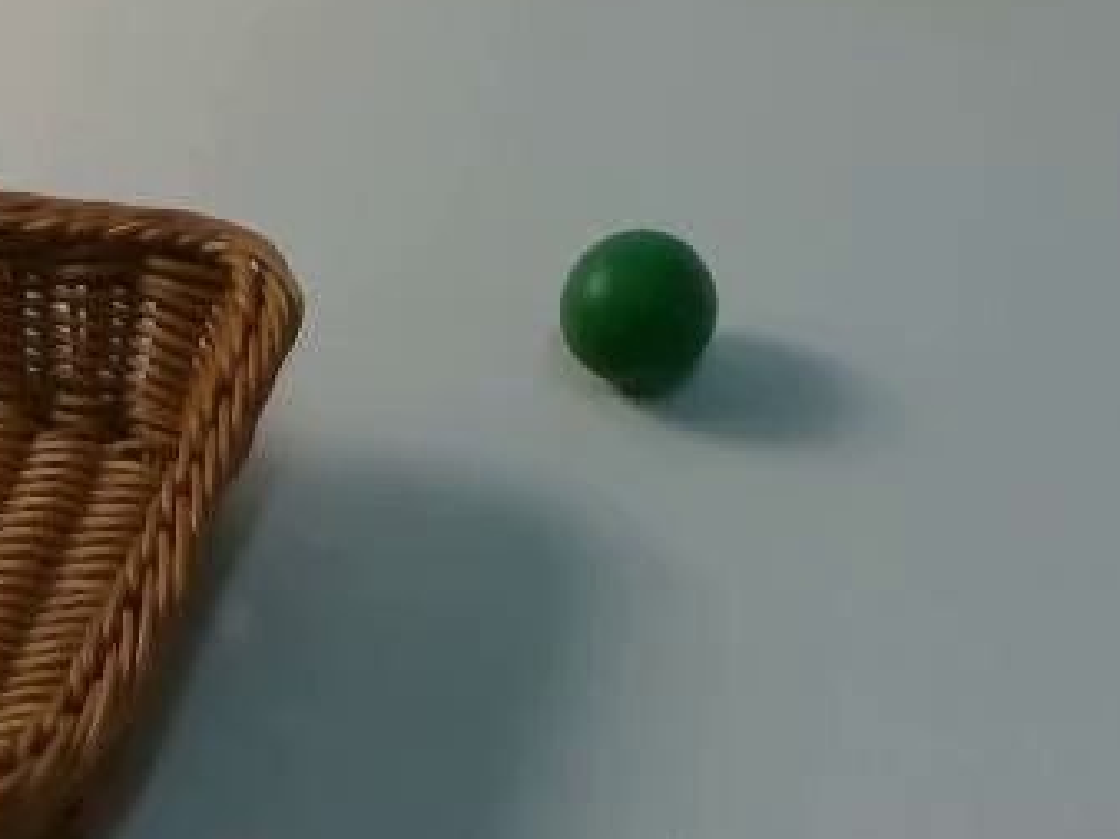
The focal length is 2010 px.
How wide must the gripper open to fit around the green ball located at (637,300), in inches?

Roughly 1.7 in.

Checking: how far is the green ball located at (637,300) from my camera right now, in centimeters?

The depth is 54.7 cm.

